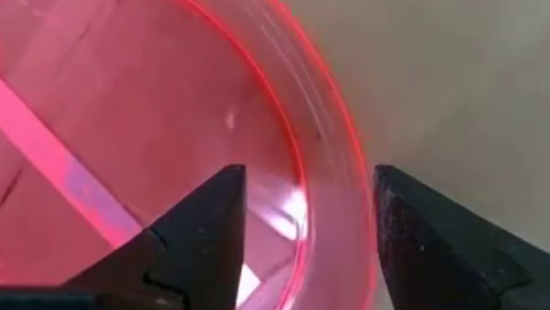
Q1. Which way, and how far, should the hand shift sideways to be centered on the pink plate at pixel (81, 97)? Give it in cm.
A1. For the pink plate at pixel (81, 97): 6.0 cm to the left.

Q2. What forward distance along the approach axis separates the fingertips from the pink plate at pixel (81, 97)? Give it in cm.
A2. The pink plate at pixel (81, 97) is 3.0 cm ahead.

